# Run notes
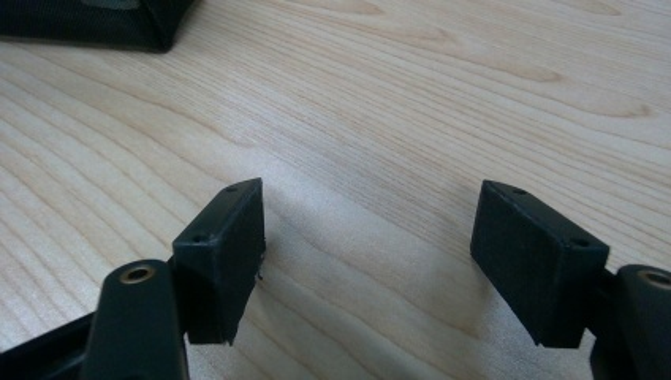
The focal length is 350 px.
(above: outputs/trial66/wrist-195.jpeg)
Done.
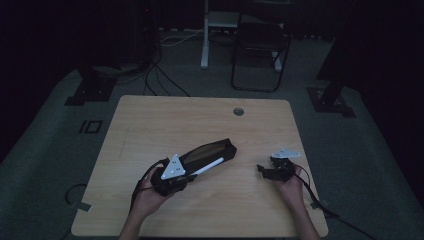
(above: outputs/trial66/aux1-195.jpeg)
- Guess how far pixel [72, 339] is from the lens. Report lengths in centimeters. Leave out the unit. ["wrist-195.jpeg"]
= 5
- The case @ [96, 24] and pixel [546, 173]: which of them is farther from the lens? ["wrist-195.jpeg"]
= case @ [96, 24]
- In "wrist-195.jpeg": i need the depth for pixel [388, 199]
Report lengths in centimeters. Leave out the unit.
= 11
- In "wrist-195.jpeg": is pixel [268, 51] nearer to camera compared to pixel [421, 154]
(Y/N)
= N.
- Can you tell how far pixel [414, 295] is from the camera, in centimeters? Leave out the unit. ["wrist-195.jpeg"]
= 10
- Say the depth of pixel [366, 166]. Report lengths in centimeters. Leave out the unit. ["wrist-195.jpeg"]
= 12
